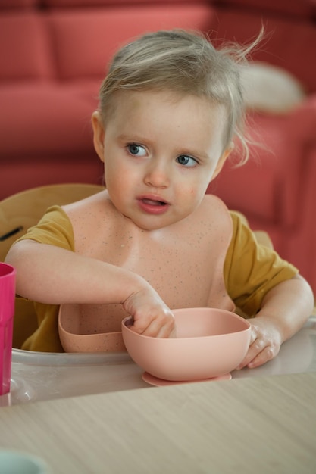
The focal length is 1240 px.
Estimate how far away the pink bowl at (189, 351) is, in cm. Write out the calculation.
Edges: (125, 346), (250, 338)
Actual size ≈ 9.1 cm
Size in the image = √((250 − 125)² + (346 − 338)²) = 125 px
Depth = focal length × actual size ÷ size in the image = 1240 × 9.1 ÷ 125 = 90.3 cm
